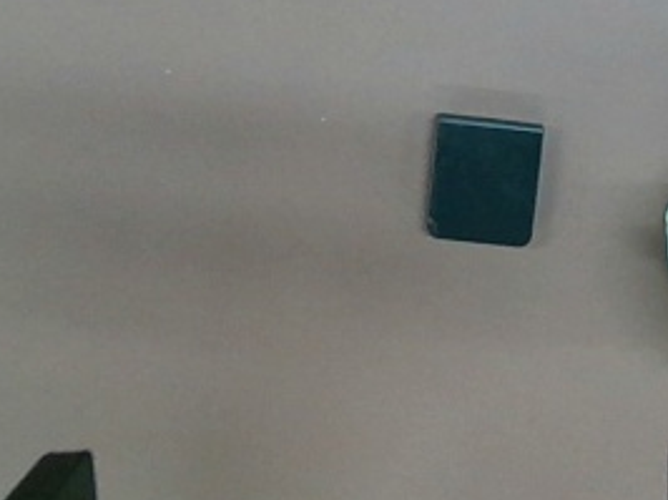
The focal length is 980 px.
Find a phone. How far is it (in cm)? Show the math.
Location: (483, 182)
Edge pixels: (477, 241), (489, 119)
Span in pixels = sqrt((489 - 477)^2 + (241 - 119)^2) = 123 px
Physical span ≈ 8.3 cm
Distance from the camera = focal length * physical span / span in pixels = 980 * 8.3 / 123 = 66.1 cm
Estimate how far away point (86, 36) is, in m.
0.661
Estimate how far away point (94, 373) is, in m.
0.692
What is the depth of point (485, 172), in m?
0.651
